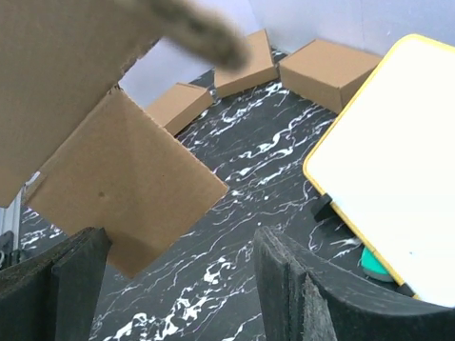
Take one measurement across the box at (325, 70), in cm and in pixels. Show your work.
Actual span ~ 11.4 cm
Opposite edges: (311, 100), (338, 44)
Apparent span = sqrt((338 - 311)**2 + (100 - 44)**2) = 62 px
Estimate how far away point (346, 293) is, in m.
0.079
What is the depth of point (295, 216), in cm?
51.1
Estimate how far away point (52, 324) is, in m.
0.094
